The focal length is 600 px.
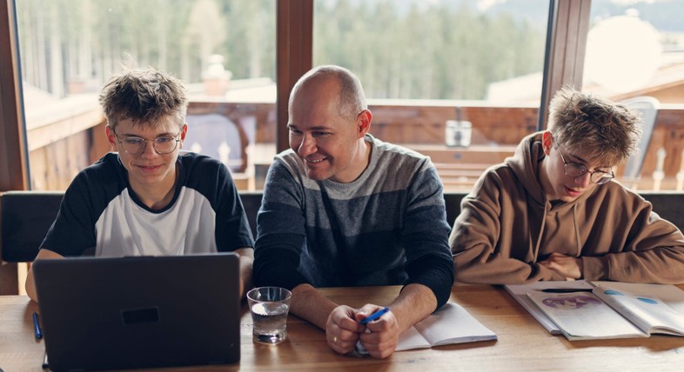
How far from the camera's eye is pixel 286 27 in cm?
227

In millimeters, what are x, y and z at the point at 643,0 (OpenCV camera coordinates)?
(1261, -777, 2512)

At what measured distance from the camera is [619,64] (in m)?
2.56

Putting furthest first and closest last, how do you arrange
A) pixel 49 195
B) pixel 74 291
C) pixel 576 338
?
pixel 49 195 → pixel 576 338 → pixel 74 291

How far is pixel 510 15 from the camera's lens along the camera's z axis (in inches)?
98.2

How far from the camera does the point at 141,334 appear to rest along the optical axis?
1.12 meters

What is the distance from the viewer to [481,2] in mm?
2470

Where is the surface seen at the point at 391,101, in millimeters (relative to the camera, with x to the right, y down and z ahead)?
(209, -360, 2549)

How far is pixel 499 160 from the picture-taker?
2.69 meters

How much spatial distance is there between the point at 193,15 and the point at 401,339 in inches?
61.7

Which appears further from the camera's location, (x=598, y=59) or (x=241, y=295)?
(x=598, y=59)

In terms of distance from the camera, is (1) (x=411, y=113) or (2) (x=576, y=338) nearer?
(2) (x=576, y=338)

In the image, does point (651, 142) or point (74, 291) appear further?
point (651, 142)

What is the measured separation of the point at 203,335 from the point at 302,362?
0.21m

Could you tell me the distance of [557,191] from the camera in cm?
181

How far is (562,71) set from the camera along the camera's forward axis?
247 centimetres

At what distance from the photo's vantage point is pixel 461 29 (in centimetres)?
249

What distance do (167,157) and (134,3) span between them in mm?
919

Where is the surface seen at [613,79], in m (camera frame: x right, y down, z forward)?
(1.16, -0.46, 2.57)

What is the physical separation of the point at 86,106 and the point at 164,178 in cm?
86

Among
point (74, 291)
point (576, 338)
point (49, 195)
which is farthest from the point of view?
point (49, 195)

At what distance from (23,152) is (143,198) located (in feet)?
2.72

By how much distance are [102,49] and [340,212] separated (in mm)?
1225
